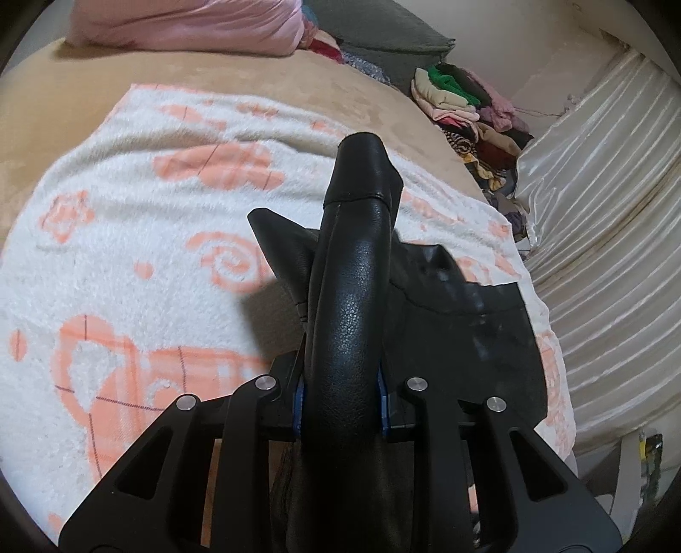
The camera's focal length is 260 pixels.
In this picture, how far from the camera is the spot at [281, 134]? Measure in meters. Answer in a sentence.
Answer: The spot at [281, 134] lies at roughly 0.334 meters from the camera.
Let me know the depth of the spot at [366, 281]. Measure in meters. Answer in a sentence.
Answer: Seen from the camera, the spot at [366, 281] lies at a depth of 0.088 meters.
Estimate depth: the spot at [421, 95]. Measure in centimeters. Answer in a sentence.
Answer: The camera sees the spot at [421, 95] at a depth of 151.6 centimeters.
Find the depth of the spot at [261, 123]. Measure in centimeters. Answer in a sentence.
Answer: In this image, the depth of the spot at [261, 123] is roughly 33.5 centimeters.
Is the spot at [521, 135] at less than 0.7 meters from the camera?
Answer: No.
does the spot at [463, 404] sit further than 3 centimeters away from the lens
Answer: Yes.
